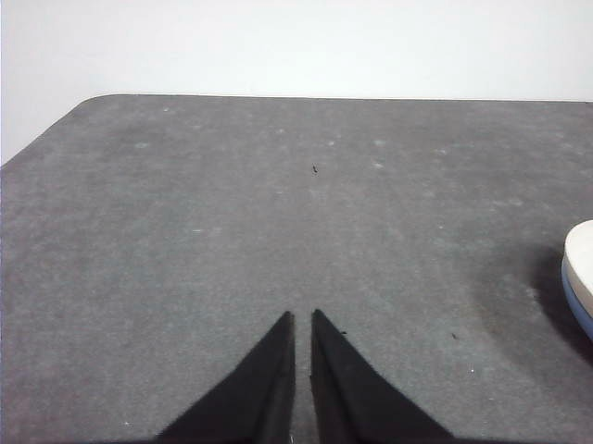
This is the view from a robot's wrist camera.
Input: How far off is the surface at <414, 105> from whoever took this picture in inches? Number only.
Output: 27.6
Input: What is the distance between the surface at <575, 39> and the surface at <74, 141>, measured point to point in inches? Number only.
Output: 30.8
Input: What distance separates the surface at <292, 344> from the camera in inches? Number only.
Output: 4.1
Input: closest to cam between the surface at <232, 187> and the surface at <555, 384>?
Output: surface at <555, 384>
Input: Find the distance between the surface at <467, 86> and the camera. Give it in inches. Number only.
Output: 28.7
Input: Tell me by how much the surface at <575, 39> is farther from the camera than the surface at <74, 141>. Give it in inches. Number only.
Output: 6.3
